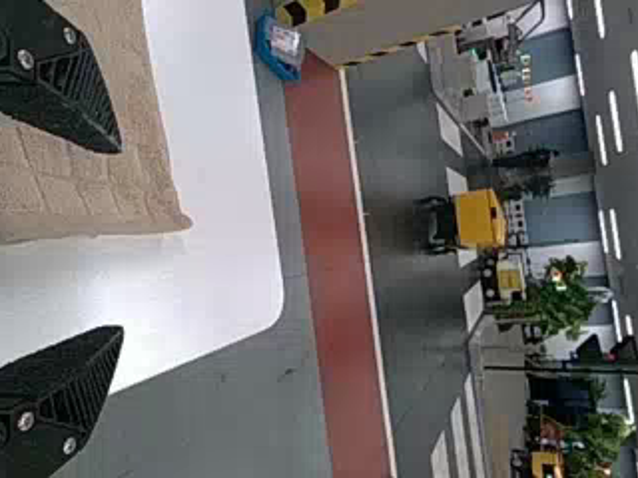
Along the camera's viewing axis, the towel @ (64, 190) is 0.25 meters out.
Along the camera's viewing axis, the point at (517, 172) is 13.80 meters out.
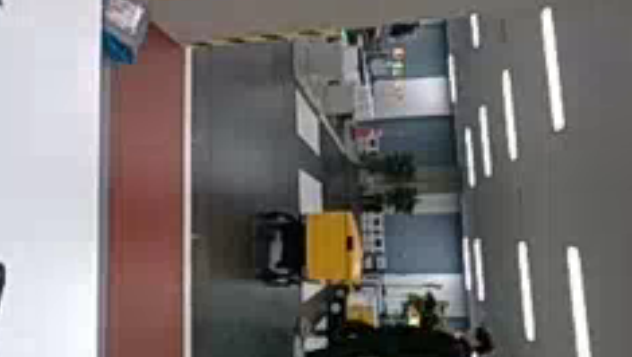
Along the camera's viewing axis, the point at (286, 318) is 5.68 meters out.
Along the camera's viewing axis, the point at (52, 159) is 0.43 meters out.
